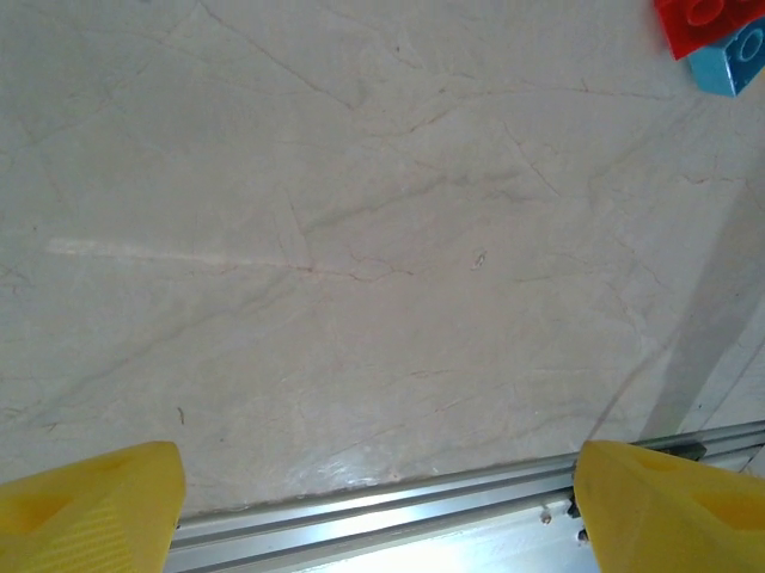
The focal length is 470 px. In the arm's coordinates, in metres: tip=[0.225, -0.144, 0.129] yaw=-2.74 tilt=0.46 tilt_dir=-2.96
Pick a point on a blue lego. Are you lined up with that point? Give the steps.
Blue lego: pixel (723, 66)
Where the gripper would land: (246, 241)
Error right in the picture ≈ 0.216 m
Error up in the picture ≈ 0.053 m
Picture right, in the arm's axes = (cos(yaw), sin(yaw)) = (cos(-2.74), sin(-2.74)) = (-0.920, -0.391)
Picture up, in the arm's axes = (-sin(yaw), cos(yaw)) = (0.391, -0.920)
Move = error right × picture right + error up × picture up = 0.216 × (-0.920, -0.391) + 0.053 × (0.391, -0.920) = (-0.178, -0.133) m
Goal = tip + move = (0.225, -0.144) + (-0.178, -0.133) = (0.047, -0.277) m
Length of the move = √((-0.178)² + (-0.133)²) = 0.222 m
Lined up (within 0.02 m)? 0.222 ≥ 0.02, so no
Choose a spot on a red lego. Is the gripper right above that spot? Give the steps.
Red lego: pixel (695, 24)
Where the gripper would land: (246, 241)
Error right in the picture ≈ 0.198 m
Error up in the picture ≈ 0.070 m
Picture right, in the arm's axes = (cos(yaw), sin(yaw)) = (cos(-2.74), sin(-2.74)) = (-0.920, -0.391)
Picture up, in the arm's axes = (-sin(yaw), cos(yaw)) = (0.391, -0.920)
Move = error right × picture right + error up × picture up = 0.198 × (-0.920, -0.391) + 0.070 × (0.391, -0.920) = (-0.155, -0.142) m
Goal = tip + move = (0.225, -0.144) + (-0.155, -0.142) = (0.070, -0.286) m
Length of the move = √((-0.155)² + (-0.142)²) = 0.210 m
Lined up (within 0.02 m)? 0.210 ≥ 0.02, so no
